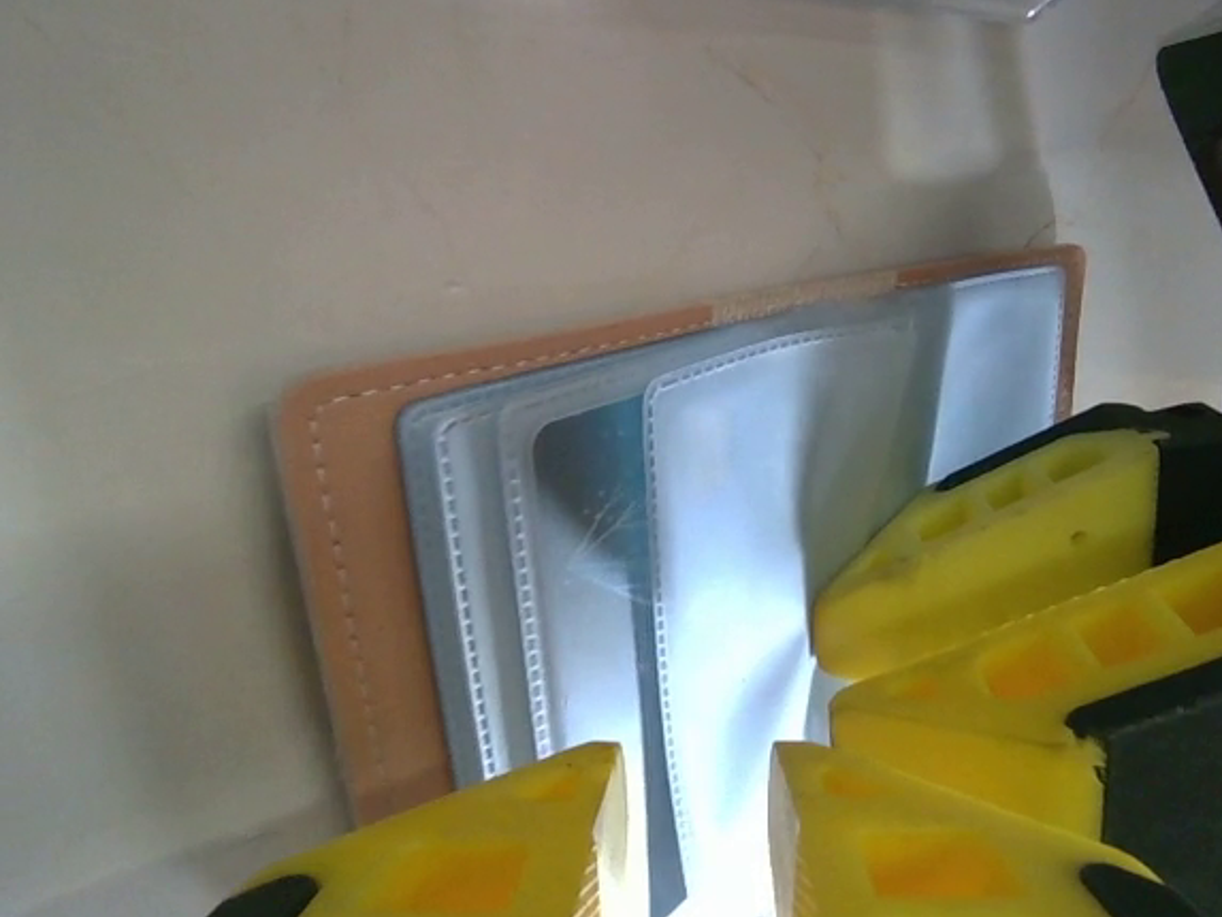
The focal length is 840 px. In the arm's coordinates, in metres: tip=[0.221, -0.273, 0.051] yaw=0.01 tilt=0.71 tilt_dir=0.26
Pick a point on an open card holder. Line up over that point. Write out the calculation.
Open card holder: pixel (342, 581)
Spot straight below the gripper: (573, 691)
Offset right in the picture: about -0.026 m
Offset up in the picture: about 0.021 m
Picture right, in the arm's axes = (cos(yaw), sin(yaw)) = (cos(0.01), sin(0.01)) = (1.000, 0.010)
Picture up, in the arm's axes = (-sin(yaw), cos(yaw)) = (-0.010, 1.000)
Move = offset right * picture right + offset up * picture up = -0.026 * (1.000, 0.010) + 0.021 * (-0.010, 1.000) = (-0.026, 0.021) m
Target = tip + move = (0.221, -0.273) + (-0.026, 0.021) = (0.195, -0.252) m
Distance to move = sqrt((-0.026)^2 + 0.021^2) = 0.033 m
Lined up to begin with (within 0.02 m)? 0.033 >= 0.02, so no
